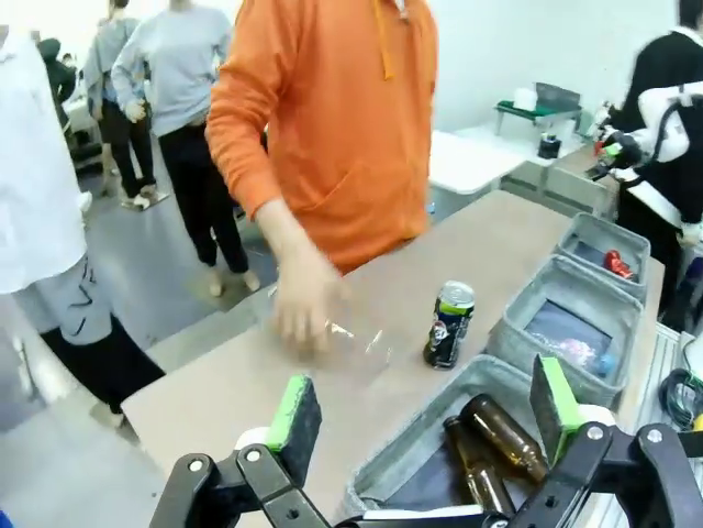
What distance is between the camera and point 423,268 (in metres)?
0.831

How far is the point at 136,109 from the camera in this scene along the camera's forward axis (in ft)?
4.517

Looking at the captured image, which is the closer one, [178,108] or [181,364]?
[178,108]

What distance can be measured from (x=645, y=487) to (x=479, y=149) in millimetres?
1697

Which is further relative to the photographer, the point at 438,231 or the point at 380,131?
the point at 438,231

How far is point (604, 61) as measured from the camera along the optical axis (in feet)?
8.439

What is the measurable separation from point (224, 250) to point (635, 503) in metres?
2.034

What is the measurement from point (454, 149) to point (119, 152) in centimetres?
243.0

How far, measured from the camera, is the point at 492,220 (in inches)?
40.60

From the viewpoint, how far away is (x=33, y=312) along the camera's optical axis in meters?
0.916

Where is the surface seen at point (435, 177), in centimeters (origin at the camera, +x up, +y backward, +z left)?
(30.8, -128.8, -27.9)

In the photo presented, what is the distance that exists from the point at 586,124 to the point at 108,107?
11.032 feet

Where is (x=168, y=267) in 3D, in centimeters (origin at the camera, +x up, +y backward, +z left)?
(1.3, -230.5, 114.1)

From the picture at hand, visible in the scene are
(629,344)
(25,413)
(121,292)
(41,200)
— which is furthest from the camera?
(121,292)

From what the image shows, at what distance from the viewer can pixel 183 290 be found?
83.82 inches

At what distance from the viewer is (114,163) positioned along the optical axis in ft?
9.356

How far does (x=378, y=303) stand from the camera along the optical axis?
735 mm

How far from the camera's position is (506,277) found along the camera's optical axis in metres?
0.817

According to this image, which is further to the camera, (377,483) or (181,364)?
(181,364)

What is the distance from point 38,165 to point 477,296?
98.9cm

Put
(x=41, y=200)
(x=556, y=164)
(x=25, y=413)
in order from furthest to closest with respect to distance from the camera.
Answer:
1. (x=556, y=164)
2. (x=25, y=413)
3. (x=41, y=200)

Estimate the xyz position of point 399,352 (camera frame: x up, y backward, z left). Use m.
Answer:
(-0.133, -0.633, -0.076)

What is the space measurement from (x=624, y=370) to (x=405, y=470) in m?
0.364
